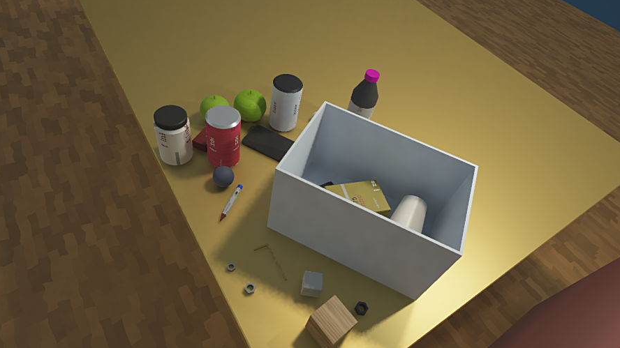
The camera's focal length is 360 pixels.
Q1. Could you estimate how far the point at (230,176) is from the camera? Roughly is fine. Don't use digits.
A1. Seven hundred five millimetres

Q2. Which one is less deep in the scene, the block at pixel (330,323) or the point at (164,114)?
A2. The block at pixel (330,323)

Q3. Would you say the pen at pixel (231,201) sits under 330 millimetres away from the camera?
A3. No

Q4. At what distance from the camera does the nut at pixel (364,306) appear? Roughly is fine. Don't use digits.
A4. Six hundred twelve millimetres

Q5. What's the depth to the can at pixel (223,135)? Roughly is fine. Don't use digits.
A5. Six hundred eighty-one millimetres

Q6. The point at (305,174) or the point at (566,262): which one is nearer the camera?
A6. The point at (305,174)

